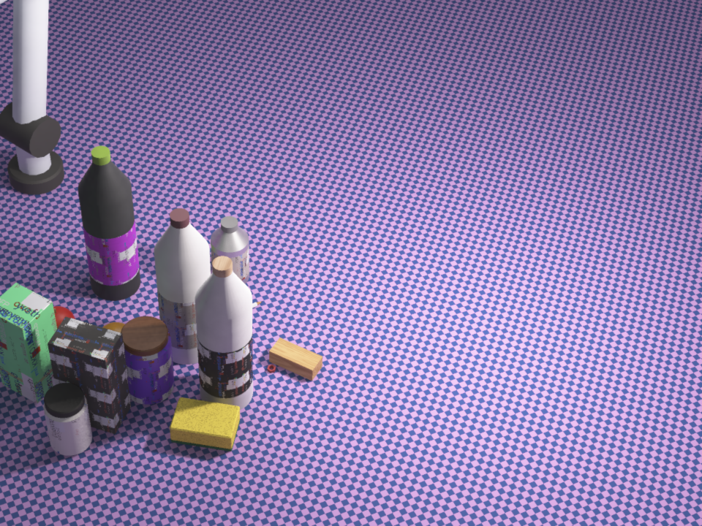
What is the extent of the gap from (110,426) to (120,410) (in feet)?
0.094

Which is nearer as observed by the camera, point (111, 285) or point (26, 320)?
point (26, 320)

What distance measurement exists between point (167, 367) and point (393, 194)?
0.643 m

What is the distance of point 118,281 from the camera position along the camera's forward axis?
229.4 cm

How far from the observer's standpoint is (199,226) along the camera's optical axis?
8.091 feet

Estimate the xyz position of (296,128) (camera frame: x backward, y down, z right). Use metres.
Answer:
(-2.677, -0.274, -0.111)

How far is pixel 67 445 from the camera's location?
6.781 ft

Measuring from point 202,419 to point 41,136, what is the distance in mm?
665

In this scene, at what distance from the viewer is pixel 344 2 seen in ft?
9.810

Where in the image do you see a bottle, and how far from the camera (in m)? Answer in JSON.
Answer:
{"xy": [109, 229], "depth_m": 2.200}

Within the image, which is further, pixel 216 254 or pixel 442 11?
pixel 442 11

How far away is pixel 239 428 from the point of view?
2147 millimetres

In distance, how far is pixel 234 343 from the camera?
2.046 m

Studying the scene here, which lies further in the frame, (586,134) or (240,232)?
(586,134)

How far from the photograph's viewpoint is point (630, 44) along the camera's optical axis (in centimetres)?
293.0

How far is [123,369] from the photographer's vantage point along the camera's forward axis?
6.823 feet

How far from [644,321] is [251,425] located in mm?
734

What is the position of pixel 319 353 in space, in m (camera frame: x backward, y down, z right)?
(-2.266, 0.155, -0.055)
